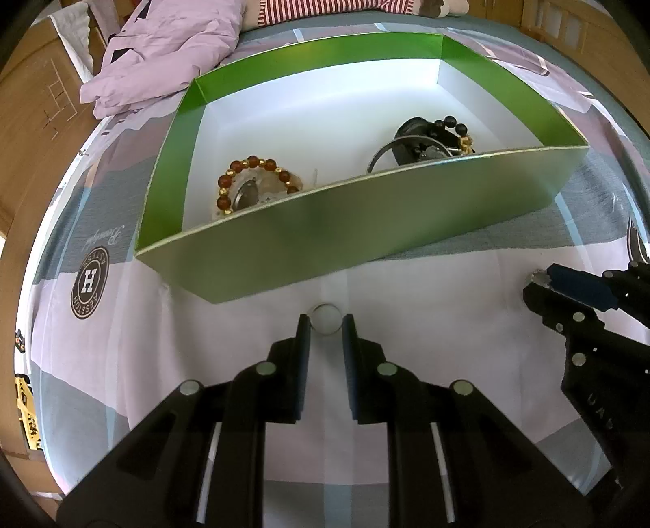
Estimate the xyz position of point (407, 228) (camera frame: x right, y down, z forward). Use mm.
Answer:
(42, -15, 122)

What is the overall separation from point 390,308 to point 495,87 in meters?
0.224

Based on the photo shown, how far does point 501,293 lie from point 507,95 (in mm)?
176

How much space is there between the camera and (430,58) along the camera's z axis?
199 millimetres

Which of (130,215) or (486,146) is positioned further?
(130,215)

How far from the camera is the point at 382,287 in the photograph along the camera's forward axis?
13.9 cm

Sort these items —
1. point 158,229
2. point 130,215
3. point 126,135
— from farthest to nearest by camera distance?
point 126,135, point 130,215, point 158,229

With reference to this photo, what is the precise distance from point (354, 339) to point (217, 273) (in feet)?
0.238

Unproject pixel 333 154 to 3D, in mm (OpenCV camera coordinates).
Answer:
(7, -84, 191)

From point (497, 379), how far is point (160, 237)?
0.200m

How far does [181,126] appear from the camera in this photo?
144 millimetres

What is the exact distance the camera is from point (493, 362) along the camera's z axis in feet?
0.359

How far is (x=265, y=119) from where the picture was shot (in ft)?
0.760

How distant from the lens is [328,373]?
4.84 inches

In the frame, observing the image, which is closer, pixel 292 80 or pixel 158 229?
pixel 158 229

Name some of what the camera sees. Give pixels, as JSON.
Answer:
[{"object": "plain silver ring", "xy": [326, 319]}]

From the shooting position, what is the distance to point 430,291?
134mm

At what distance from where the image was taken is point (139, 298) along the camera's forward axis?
0.131 meters
